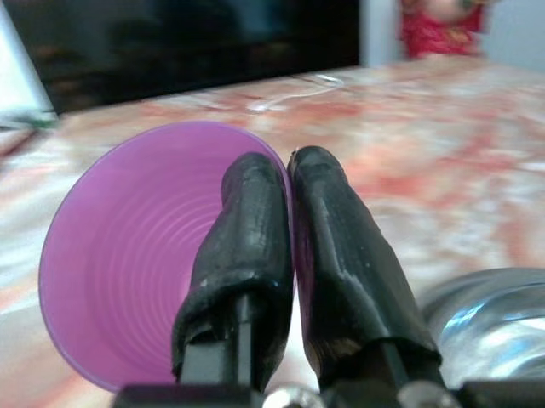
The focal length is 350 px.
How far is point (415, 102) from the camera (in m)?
0.56
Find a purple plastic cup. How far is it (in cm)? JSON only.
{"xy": [129, 229], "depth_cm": 12.3}
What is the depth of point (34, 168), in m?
0.49
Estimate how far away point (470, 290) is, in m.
0.18
